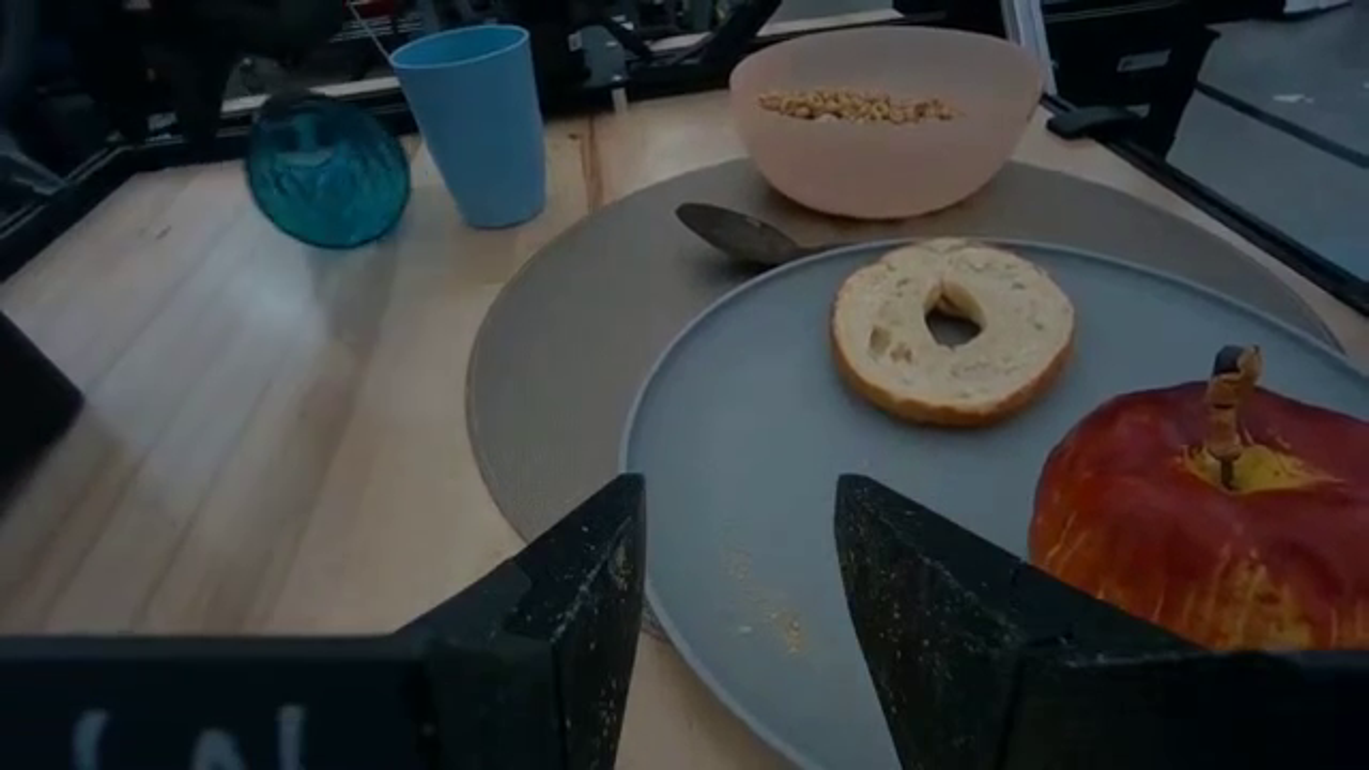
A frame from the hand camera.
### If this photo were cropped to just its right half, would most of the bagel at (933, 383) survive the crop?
yes

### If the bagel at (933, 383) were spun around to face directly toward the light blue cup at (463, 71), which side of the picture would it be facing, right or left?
left

